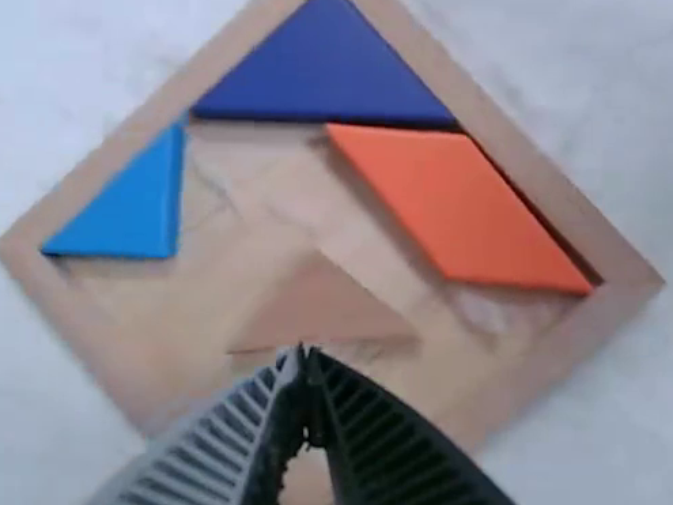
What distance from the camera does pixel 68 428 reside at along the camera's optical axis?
166 mm

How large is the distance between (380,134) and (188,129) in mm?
52

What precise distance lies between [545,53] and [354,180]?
5.7cm

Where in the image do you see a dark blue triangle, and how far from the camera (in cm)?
(321, 67), 15.5 cm

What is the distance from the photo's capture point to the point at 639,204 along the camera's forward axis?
150 mm

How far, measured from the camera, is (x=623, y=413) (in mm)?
148

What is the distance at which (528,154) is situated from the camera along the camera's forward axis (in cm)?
14.7

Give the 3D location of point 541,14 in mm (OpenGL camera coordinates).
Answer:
(52, 60, -156)

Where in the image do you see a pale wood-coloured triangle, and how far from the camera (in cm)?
(321, 309), 15.8 cm

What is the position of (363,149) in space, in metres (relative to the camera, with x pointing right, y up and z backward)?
(0.007, 0.025, -0.150)

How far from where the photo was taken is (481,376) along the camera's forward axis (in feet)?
0.50

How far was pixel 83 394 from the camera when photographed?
16.6 cm

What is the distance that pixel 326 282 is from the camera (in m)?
0.16

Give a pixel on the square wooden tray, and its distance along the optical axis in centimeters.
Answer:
(163, 317), 16.3 centimeters

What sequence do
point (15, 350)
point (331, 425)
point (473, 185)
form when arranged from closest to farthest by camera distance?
point (331, 425) < point (473, 185) < point (15, 350)

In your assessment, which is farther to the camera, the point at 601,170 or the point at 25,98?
the point at 25,98

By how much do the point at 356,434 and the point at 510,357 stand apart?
0.205 ft

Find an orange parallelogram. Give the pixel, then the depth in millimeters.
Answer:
(456, 202), 147 millimeters

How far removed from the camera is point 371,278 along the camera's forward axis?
15.6cm

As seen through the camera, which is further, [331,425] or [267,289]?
[267,289]

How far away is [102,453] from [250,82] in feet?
0.34

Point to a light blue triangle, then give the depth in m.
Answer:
[131, 210], 0.158 m
